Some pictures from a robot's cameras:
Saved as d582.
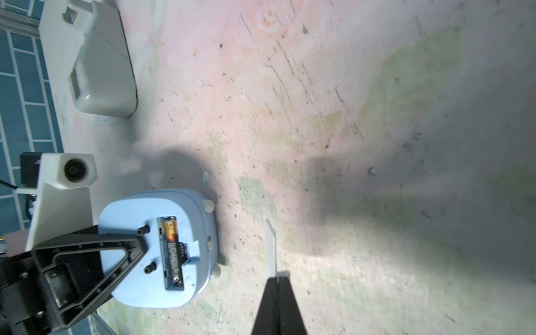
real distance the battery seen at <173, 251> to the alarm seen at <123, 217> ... 0.050 m
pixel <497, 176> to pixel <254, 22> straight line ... 0.159 m
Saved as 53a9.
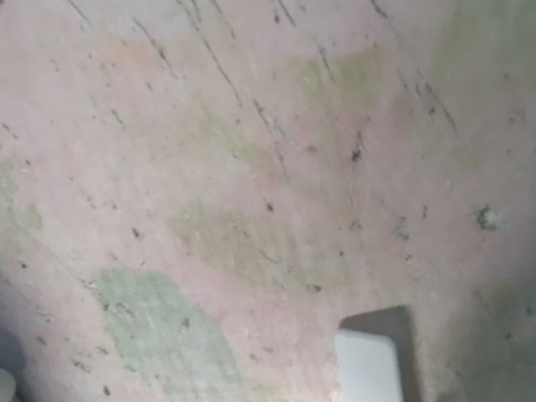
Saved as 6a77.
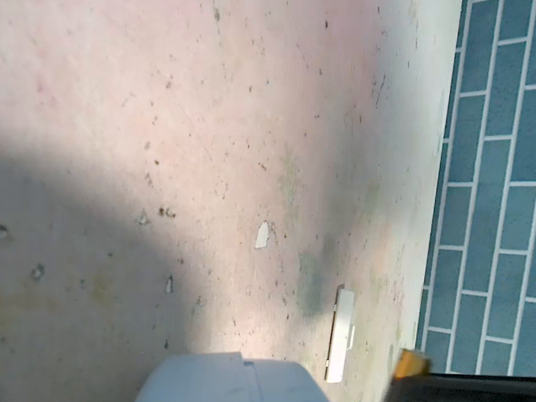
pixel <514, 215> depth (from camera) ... 0.659 m
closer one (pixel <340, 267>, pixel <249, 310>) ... pixel <249, 310>
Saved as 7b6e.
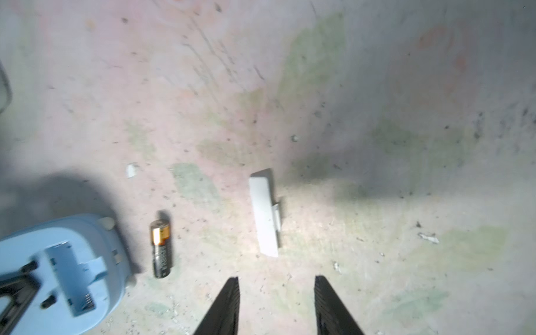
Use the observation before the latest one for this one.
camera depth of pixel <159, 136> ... 0.117 m
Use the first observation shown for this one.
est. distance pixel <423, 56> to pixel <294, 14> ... 0.078 m
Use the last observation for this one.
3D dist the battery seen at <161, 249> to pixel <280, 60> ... 0.168 m
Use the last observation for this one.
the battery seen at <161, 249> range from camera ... 0.171 m
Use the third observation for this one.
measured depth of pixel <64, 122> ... 0.090 m
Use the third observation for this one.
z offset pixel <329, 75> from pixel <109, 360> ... 0.132 m
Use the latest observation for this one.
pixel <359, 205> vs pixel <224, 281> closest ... pixel <359, 205>
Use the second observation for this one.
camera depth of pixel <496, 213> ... 0.093 m
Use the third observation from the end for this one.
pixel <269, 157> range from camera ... 0.116 m
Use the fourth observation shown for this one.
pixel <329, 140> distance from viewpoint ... 0.124 m
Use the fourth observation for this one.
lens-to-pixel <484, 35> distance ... 0.094 m
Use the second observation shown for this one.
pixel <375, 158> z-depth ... 0.104 m
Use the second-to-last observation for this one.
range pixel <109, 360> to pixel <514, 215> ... 0.691 m
